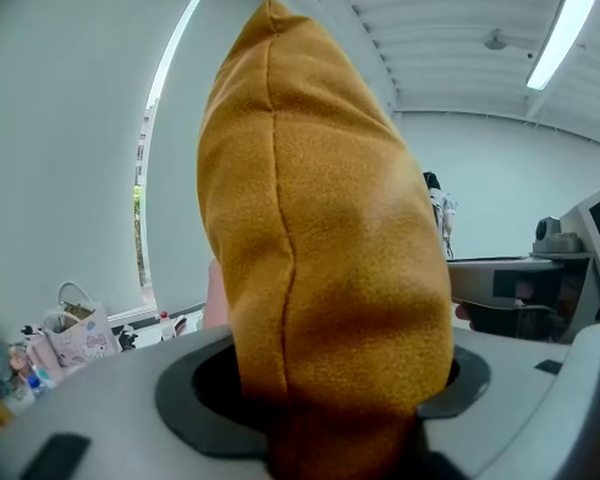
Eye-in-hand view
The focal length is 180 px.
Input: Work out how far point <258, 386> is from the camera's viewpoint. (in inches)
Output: 2.6
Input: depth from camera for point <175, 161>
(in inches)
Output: 30.8
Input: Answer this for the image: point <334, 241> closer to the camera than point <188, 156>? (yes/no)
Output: Yes.
